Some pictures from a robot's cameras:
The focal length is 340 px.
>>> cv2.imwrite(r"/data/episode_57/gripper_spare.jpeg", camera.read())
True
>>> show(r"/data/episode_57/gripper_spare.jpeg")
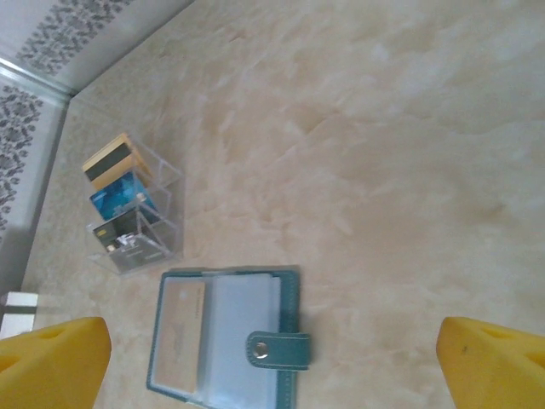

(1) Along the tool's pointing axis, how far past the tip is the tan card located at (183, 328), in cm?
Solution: 14.2
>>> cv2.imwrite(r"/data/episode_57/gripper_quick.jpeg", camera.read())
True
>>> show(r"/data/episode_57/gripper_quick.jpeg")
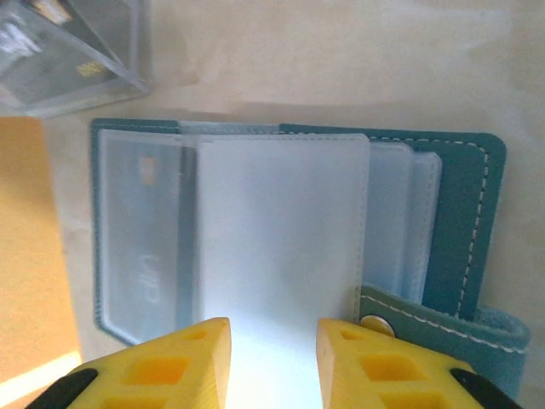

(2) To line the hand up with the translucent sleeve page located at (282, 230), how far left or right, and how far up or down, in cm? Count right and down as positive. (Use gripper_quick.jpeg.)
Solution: [0.2, -2.4]
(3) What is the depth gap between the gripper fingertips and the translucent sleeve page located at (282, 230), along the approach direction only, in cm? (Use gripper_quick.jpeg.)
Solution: 1.6
